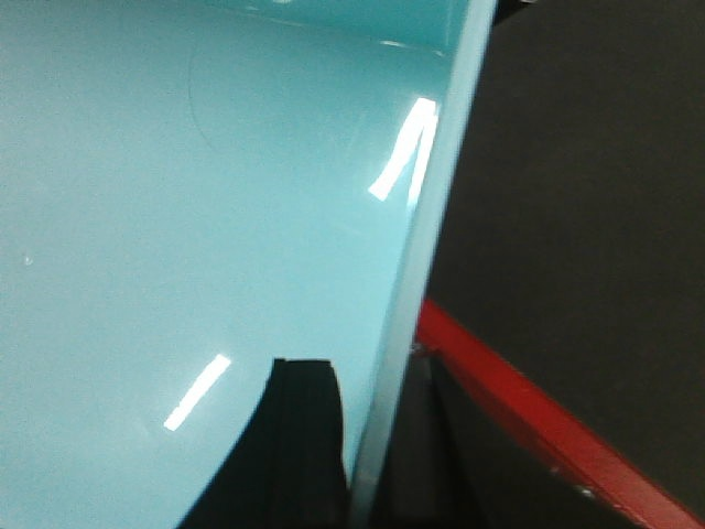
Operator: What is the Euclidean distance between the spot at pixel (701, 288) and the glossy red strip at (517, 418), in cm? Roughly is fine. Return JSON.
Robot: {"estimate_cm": 19}
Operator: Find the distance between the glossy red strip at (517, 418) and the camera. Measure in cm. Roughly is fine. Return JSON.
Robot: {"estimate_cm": 43}
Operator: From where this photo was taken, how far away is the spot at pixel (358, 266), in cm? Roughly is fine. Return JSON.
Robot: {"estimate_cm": 19}
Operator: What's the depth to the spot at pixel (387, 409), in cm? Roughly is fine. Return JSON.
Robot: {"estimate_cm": 9}
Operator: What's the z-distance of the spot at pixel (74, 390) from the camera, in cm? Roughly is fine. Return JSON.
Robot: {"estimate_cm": 19}
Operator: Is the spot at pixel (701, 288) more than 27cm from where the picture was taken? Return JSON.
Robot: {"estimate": true}
